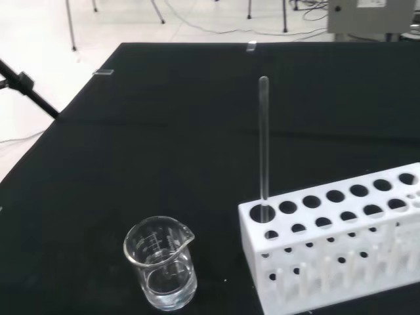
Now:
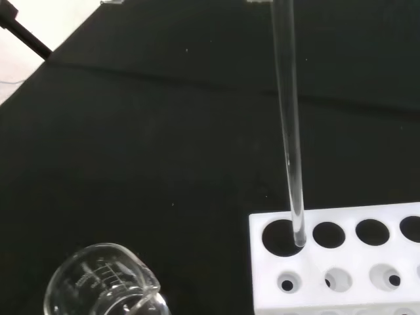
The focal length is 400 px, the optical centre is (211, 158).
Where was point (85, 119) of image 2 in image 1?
[101, 159]
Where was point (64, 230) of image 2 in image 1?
[102, 233]
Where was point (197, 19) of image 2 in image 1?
[174, 83]
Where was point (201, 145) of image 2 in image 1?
[193, 168]
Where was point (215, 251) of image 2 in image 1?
[215, 232]
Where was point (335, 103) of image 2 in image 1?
[282, 134]
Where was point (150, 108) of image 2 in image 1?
[150, 147]
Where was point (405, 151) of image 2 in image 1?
[330, 160]
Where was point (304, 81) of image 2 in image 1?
[259, 121]
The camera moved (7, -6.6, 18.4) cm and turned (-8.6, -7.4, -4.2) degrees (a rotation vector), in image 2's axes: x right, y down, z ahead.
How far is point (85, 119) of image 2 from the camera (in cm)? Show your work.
In image 1: (101, 159)
Lens distortion: small
Without the rotation = (101, 159) rotated by (8.6, 7.4, 4.2) degrees = (156, 93)
Disparity in x = 156 - 85 = 71 px
Pixels from centre = 156 - 211 = -55 px
Depth = (focal length · move right - pixels from centre · move ahead) / disparity = (400 · 7 - (-55) · 18.4) / 71 = (2800 - (-1012)) / 71 = 3812 / 71 = 53.7 cm
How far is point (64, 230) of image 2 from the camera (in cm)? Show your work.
In image 1: (102, 233)
Lens distortion: small
Without the rotation = (102, 233) rotated by (8.6, 7.4, 4.2) degrees = (154, 165)
Disparity in x = 154 - 64 = 90 px
Pixels from centre = 154 - 211 = -57 px
Depth = (focal length · move right - pixels from centre · move ahead) / disparity = (400 · 7 - (-57) · 18.4) / 90 = (2800 - (-1048.8)) / 90 = 3848.8 / 90 = 42.8 cm
